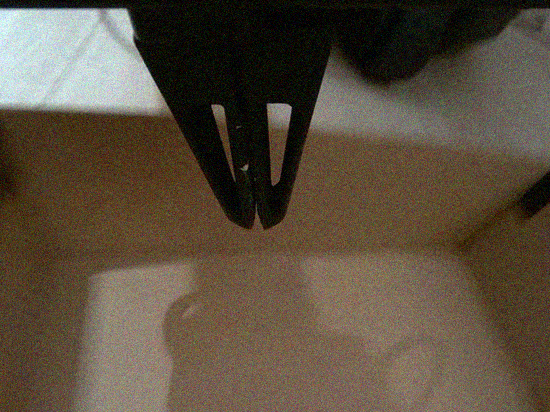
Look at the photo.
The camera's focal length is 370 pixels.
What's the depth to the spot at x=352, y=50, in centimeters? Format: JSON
{"value_cm": 49.5}
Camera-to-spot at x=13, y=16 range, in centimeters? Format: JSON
{"value_cm": 40.2}
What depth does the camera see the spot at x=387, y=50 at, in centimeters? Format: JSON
{"value_cm": 43.6}
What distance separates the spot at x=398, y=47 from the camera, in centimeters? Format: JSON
{"value_cm": 43.0}
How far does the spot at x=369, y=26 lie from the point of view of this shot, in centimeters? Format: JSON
{"value_cm": 45.0}
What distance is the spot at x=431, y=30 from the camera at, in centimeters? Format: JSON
{"value_cm": 41.8}
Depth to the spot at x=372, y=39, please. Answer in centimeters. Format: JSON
{"value_cm": 45.2}
